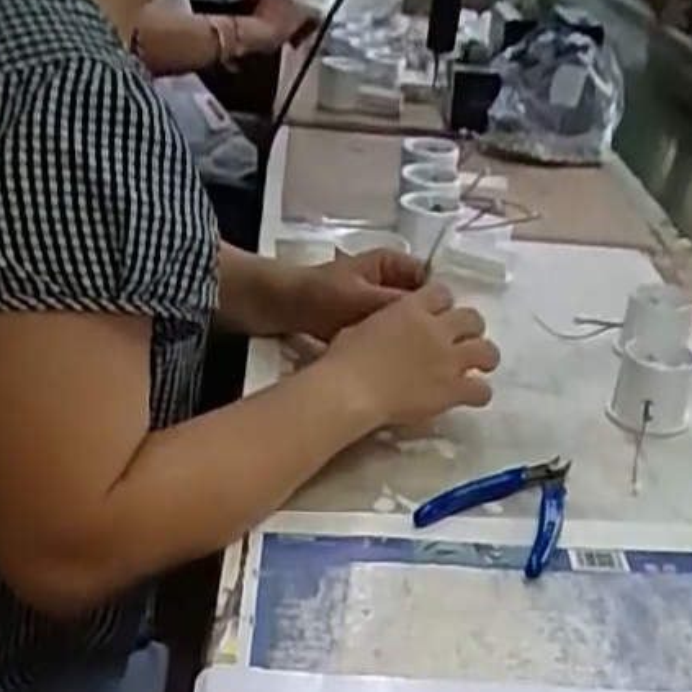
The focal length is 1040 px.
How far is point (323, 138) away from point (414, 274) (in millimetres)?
532

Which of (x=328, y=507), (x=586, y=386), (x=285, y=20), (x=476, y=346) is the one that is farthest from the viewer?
(x=285, y=20)

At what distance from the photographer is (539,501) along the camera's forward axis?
0.627 m

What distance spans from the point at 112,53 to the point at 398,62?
107.6 centimetres

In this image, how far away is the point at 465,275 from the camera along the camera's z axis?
930 millimetres

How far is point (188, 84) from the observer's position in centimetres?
132.2

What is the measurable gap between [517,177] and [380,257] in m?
0.472

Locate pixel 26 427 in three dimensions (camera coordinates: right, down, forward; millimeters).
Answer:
(-150, 39, 496)

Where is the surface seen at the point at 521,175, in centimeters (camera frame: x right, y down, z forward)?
(20.3, -19.7, 120.6)

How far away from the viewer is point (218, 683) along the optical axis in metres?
0.469

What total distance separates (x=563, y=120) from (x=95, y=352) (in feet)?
2.967

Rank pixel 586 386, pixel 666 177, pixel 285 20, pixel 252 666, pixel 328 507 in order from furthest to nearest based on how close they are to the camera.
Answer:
pixel 666 177 > pixel 285 20 > pixel 586 386 > pixel 328 507 > pixel 252 666

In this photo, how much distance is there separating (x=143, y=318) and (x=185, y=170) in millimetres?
76

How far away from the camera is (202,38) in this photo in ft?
3.964

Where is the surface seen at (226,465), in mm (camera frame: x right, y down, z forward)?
(-64, 64, 556)

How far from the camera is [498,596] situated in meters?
0.544

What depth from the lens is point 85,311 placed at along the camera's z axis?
491mm

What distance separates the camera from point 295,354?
0.794 metres

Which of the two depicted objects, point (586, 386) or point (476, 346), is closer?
point (476, 346)

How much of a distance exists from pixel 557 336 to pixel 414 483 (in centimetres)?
26.3

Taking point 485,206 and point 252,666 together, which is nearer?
point 252,666

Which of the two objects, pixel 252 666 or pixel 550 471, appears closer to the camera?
pixel 252 666

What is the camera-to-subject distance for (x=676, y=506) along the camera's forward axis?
2.065 ft
